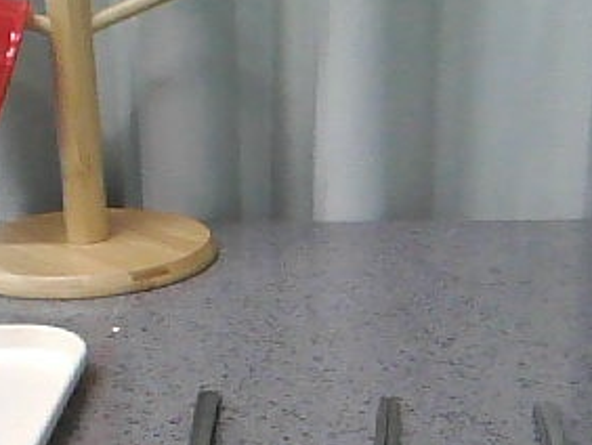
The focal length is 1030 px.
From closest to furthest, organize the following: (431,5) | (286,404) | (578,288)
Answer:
(286,404), (578,288), (431,5)

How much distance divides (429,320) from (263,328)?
8.1cm

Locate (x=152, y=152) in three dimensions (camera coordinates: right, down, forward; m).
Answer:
(-0.095, -0.046, 0.681)

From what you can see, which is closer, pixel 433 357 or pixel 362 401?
pixel 362 401

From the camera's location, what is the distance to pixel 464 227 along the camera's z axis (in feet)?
2.186

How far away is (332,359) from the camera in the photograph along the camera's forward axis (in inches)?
18.01

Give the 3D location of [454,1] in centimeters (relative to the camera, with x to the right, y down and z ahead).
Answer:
(9.8, -13.7, 65.5)

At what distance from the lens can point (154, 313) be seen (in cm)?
51.4

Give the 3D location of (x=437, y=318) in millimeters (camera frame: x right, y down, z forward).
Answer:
(69, 47, 506)

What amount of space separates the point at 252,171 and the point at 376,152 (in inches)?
3.37

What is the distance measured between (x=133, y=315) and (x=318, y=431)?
15.4 cm

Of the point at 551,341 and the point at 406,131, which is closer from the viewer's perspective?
the point at 551,341

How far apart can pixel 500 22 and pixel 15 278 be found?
0.333 m

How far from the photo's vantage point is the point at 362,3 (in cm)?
64.0

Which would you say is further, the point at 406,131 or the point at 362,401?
the point at 406,131

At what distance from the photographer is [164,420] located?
398mm

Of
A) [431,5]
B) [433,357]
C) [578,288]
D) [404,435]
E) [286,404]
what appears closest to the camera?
[404,435]

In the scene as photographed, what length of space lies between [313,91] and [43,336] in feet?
0.934

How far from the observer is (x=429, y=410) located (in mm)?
408

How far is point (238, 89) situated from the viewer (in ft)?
2.226

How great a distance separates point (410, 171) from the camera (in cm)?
68.1

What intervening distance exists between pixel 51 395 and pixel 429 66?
13.95 inches

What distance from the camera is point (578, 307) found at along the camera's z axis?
52.2cm
